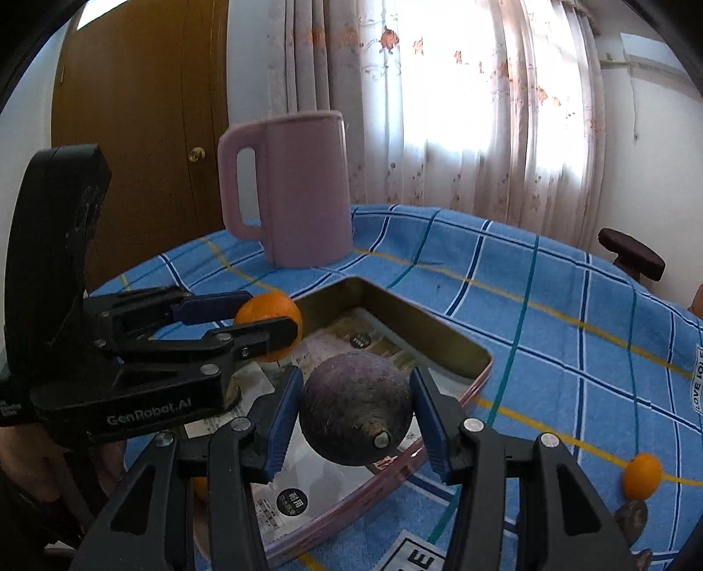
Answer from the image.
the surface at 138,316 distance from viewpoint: 12.2 cm
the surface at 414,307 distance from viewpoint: 20.3 cm
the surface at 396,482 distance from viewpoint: 12.2 cm
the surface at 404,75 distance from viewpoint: 73.7 cm
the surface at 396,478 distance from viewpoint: 11.6 cm
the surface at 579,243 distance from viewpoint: 153.6 cm
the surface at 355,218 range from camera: 45.4 cm
